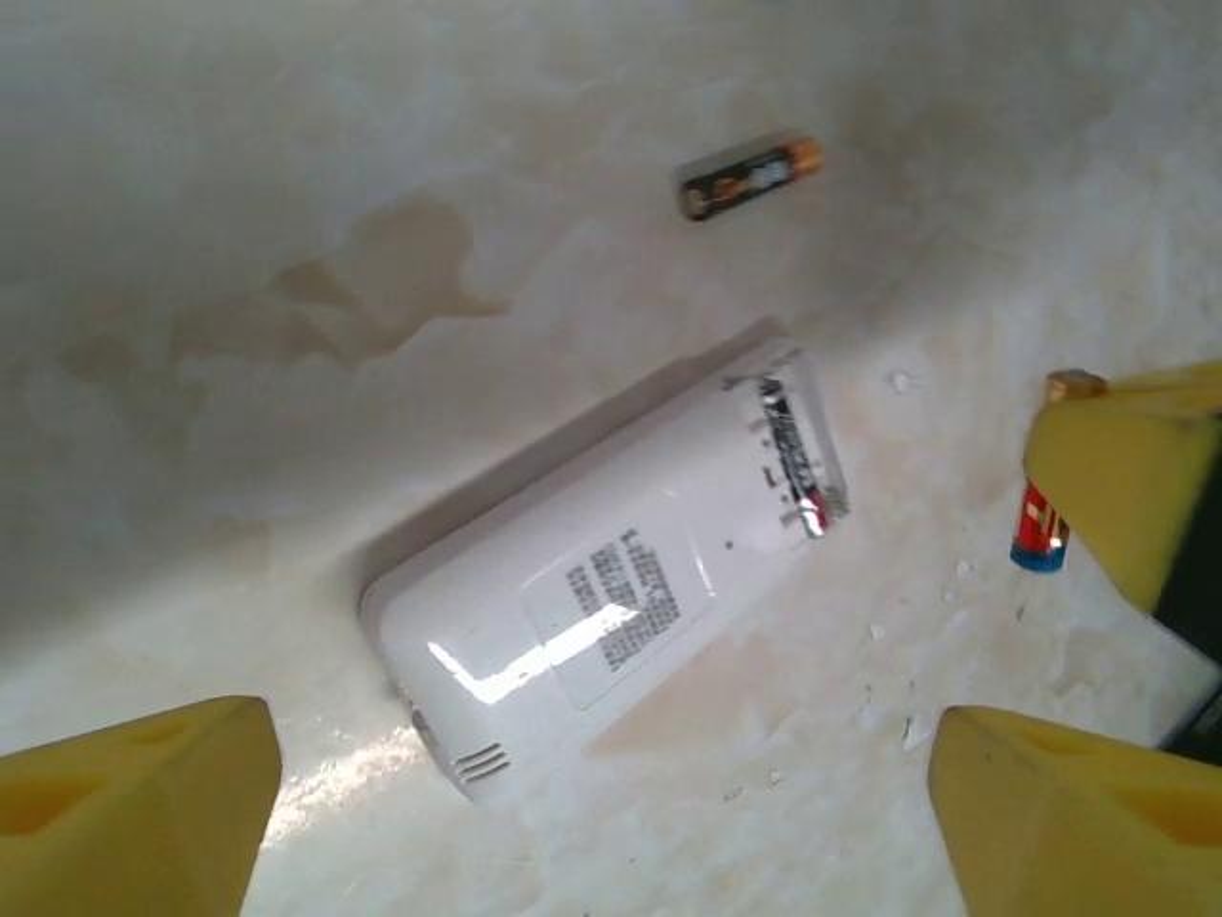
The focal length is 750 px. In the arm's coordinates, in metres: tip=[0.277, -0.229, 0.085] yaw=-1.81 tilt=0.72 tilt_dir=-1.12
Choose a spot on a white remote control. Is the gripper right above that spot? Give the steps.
White remote control: at (611, 593)
Where the gripper would land: (440, 646)
Gap right in the image ≈ 0.038 m
Gap up in the image ≈ 0.006 m
Image right, in the arm's axes = (cos(yaw), sin(yaw)) = (cos(-1.81), sin(-1.81)) = (-0.237, -0.972)
Image up, in the arm's axes = (-sin(yaw), cos(yaw)) = (0.972, -0.237)
Move = gap right * image right + gap up * image up = 0.038 * (-0.237, -0.972) + 0.006 * (0.972, -0.237) = (-0.003, -0.038) m
Goal = tip + move = (0.277, -0.229) + (-0.003, -0.038) = (0.274, -0.267) m
Distance to move = sqrt((-0.003)^2 + (-0.038)^2) = 0.038 m
Lined up (within 0.02 m)? 0.038 >= 0.02, so no
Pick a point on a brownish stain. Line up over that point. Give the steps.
Brownish stain: at (373, 287)
Where the gripper would land: (440, 646)
Gap right in the image ≈ -0.007 m
Gap up in the image ≈ 0.067 m
Image right, in the arm's axes = (cos(yaw), sin(yaw)) = (cos(-1.81), sin(-1.81)) = (-0.237, -0.972)
Image up, in the arm's axes = (-sin(yaw), cos(yaw)) = (0.972, -0.237)
Move = gap right * image right + gap up * image up = -0.007 * (-0.237, -0.972) + 0.067 * (0.972, -0.237) = (0.067, -0.009) m
Goal = tip + move = (0.277, -0.229) + (0.067, -0.009) = (0.344, -0.238) m
Distance to move = sqrt(0.067^2 + (-0.009)^2) = 0.068 m
Lined up before moving (within 0.02 m)? 0.068 >= 0.02, so no
